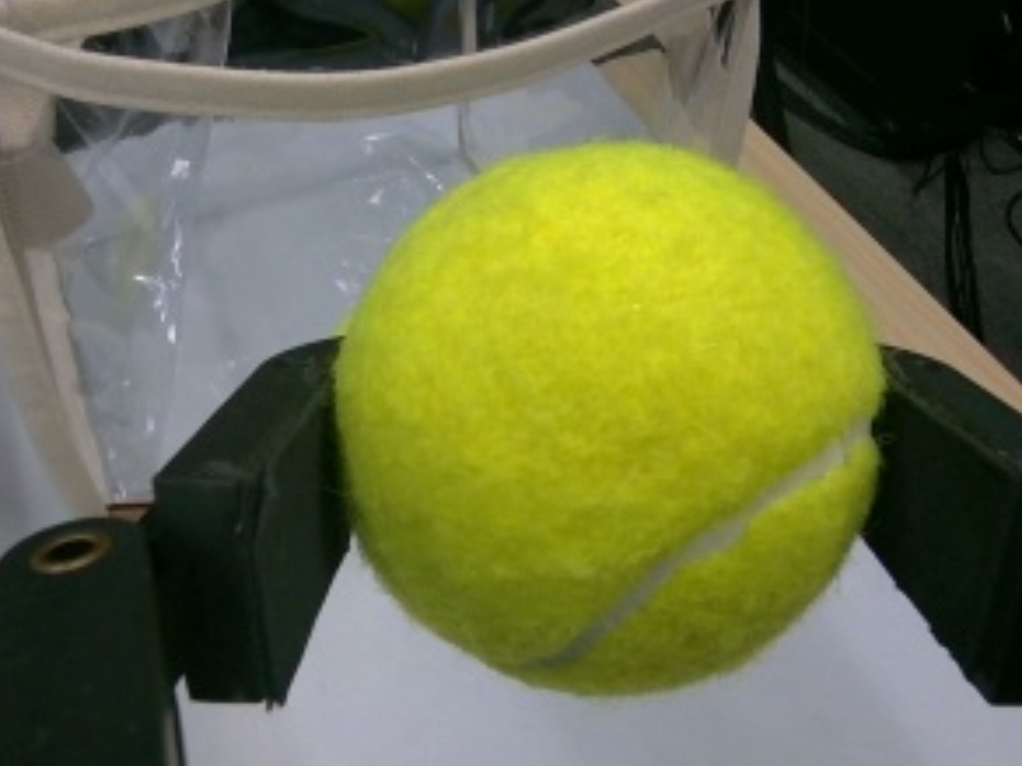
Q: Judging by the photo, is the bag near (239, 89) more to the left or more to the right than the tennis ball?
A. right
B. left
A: B
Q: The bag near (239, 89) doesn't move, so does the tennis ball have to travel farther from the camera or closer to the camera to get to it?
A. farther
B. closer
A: A
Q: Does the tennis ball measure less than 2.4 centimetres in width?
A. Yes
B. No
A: B
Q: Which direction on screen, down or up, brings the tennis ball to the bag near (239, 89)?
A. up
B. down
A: A
